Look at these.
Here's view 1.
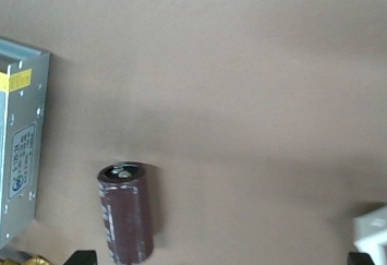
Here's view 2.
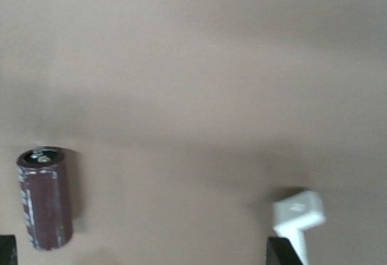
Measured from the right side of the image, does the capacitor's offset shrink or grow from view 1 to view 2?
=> Grow.
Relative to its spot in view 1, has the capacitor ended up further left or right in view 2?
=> Left.
